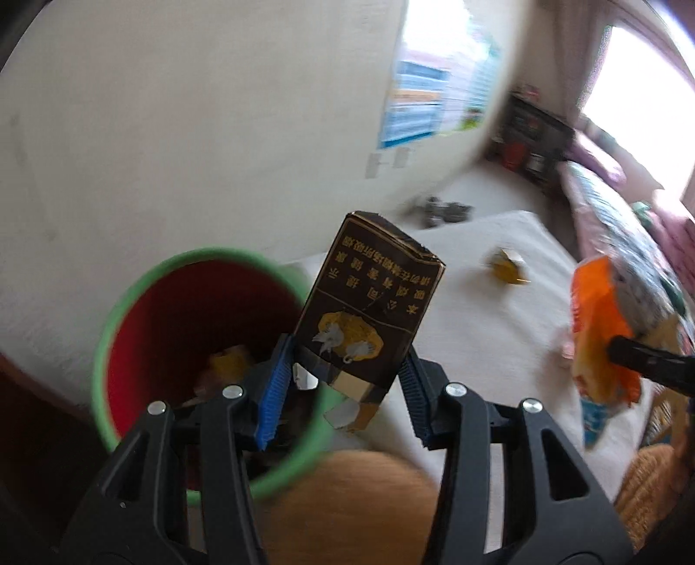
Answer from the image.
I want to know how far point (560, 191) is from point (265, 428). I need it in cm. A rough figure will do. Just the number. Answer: 263
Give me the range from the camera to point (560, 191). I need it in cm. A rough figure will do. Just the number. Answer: 170
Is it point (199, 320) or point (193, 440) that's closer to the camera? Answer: point (193, 440)
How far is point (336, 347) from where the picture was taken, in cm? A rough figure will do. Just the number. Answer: 11
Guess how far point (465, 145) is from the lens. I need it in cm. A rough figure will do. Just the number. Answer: 140
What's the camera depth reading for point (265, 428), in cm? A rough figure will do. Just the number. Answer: 7
